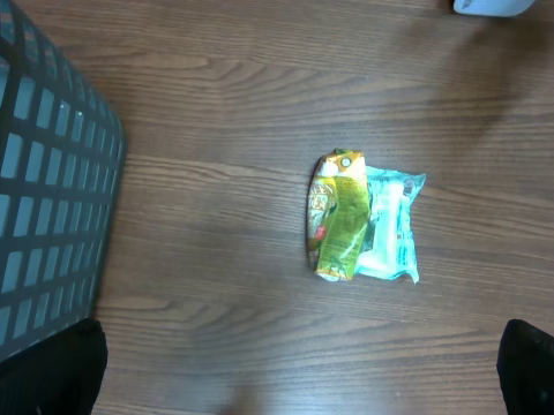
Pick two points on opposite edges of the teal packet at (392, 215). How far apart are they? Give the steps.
Physical size ≈ 12.0 cm
Endpoints: (386, 279), (397, 172)
Size in the image = √((397 - 386)² + (279 - 172)²) = 108 px
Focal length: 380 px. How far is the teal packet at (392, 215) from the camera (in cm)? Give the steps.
Depth = focal length · physical size / size in the image = 380 · 12.0 / 108 = 42.2 cm
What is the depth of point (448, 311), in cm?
43.5
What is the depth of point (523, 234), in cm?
44.1
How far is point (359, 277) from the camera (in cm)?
43.4
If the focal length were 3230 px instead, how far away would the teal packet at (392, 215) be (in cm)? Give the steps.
Depth = focal length · physical size / size in the image = 3230 · 12.0 / 108 = 358.9 cm
